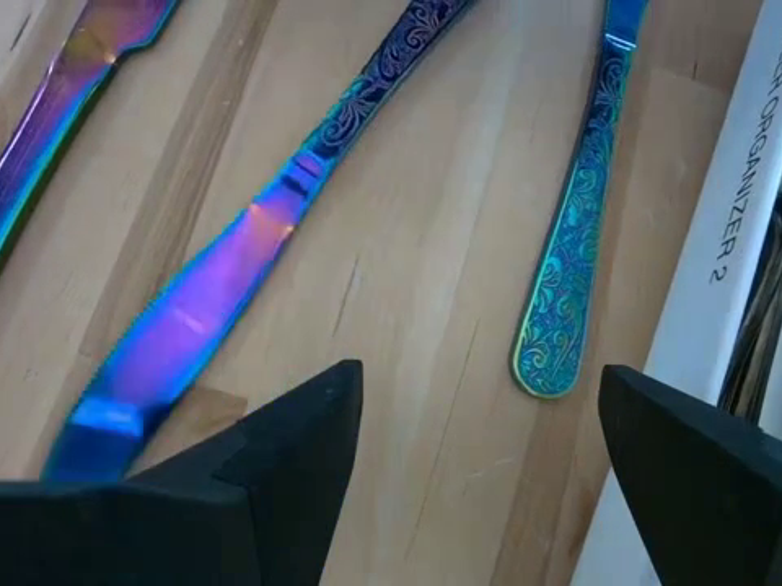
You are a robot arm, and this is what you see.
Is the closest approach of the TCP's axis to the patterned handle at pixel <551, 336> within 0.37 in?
no
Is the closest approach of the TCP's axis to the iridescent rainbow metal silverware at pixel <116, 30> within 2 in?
no
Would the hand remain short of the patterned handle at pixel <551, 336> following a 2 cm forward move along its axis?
yes
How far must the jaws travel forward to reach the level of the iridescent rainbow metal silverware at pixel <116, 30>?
0.061 m
